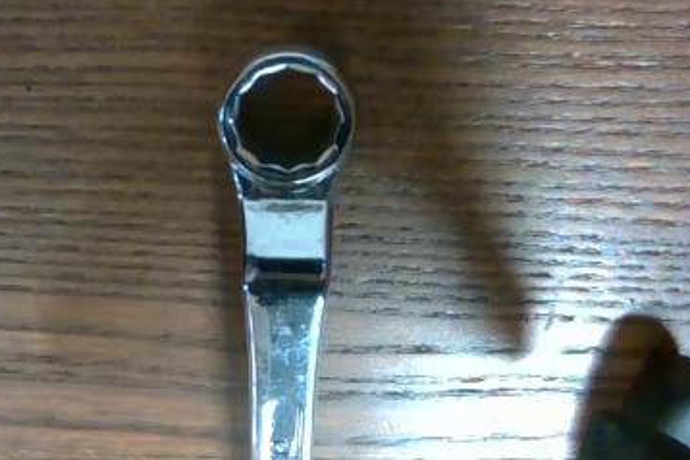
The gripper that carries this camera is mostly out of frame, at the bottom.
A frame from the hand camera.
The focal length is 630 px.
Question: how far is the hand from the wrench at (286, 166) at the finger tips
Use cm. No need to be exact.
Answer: The wrench at (286, 166) lies roughly 4 centimetres from the fingertips.

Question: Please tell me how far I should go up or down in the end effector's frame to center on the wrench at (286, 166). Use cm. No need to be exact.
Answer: In the end effector's frame, the vertical correction needed to align with the wrench at (286, 166) is 4 centimetres up.

